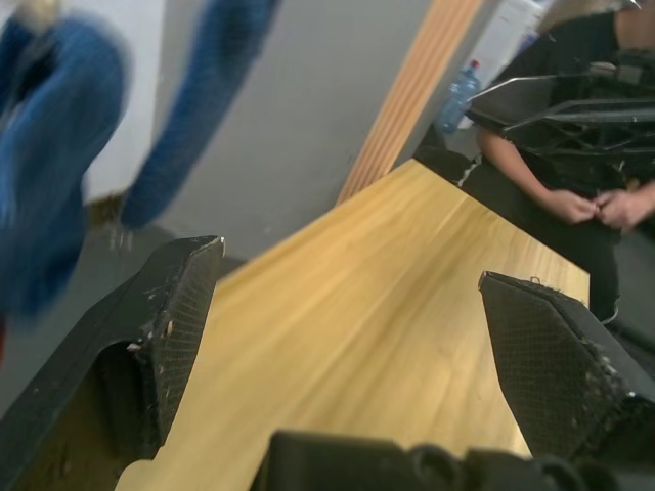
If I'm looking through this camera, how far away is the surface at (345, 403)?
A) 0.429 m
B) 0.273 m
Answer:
B
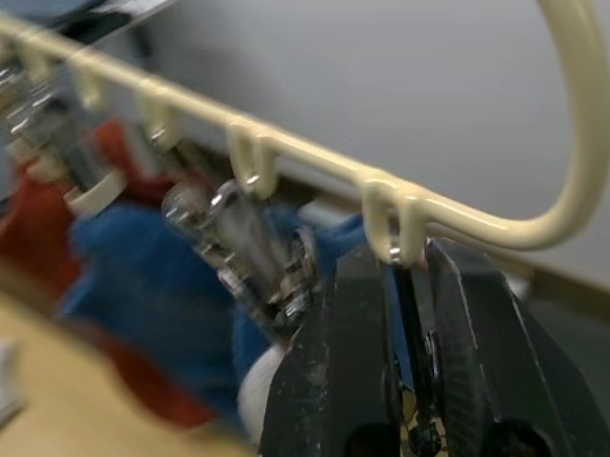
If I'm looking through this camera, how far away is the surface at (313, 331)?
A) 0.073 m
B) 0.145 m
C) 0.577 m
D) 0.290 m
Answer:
A
